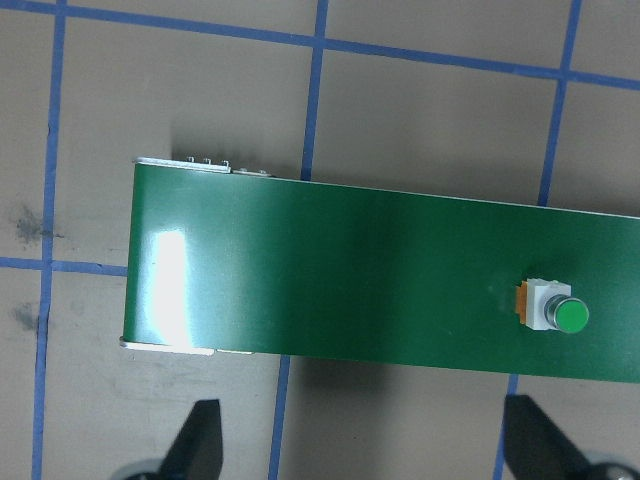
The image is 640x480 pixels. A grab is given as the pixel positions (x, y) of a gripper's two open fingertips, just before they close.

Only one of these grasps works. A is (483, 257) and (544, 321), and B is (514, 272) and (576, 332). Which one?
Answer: B

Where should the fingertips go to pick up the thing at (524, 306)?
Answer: [[508, 342], [582, 266]]

